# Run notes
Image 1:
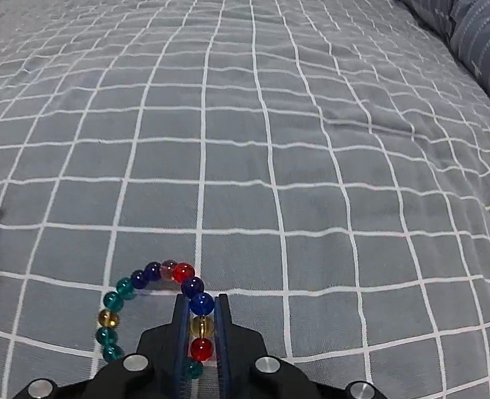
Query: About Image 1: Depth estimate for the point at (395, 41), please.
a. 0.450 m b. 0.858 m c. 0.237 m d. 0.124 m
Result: a.
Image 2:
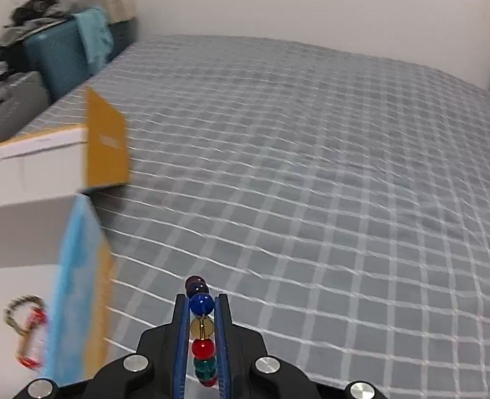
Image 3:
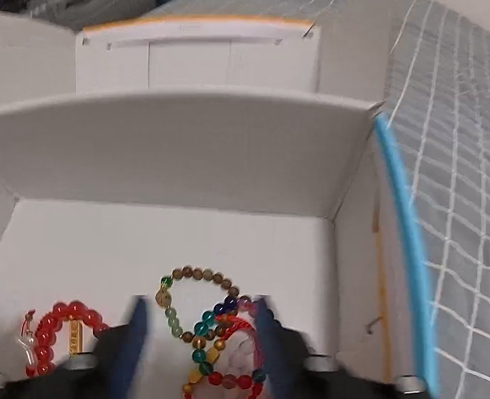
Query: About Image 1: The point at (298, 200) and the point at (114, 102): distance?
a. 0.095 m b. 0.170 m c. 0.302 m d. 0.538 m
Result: b.
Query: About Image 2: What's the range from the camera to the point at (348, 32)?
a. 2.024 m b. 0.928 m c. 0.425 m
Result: b.
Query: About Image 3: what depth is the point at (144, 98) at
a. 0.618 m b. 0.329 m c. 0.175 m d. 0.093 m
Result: c.
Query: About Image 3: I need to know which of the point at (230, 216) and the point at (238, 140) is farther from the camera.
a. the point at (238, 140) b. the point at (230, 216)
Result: b.
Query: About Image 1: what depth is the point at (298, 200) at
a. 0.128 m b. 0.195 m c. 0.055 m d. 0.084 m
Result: b.
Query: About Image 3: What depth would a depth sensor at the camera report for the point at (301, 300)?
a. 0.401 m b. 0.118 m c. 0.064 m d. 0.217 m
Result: d.
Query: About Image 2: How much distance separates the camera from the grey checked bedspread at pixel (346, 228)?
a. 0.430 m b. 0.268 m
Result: a.
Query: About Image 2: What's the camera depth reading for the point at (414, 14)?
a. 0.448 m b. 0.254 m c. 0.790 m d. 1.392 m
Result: c.
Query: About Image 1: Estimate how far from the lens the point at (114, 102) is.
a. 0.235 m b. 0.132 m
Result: a.
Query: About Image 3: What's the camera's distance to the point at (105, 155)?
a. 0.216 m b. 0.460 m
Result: a.
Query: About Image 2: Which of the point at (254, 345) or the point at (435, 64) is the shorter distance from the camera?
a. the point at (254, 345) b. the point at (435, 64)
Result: a.
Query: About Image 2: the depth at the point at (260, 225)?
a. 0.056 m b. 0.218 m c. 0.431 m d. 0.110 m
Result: c.
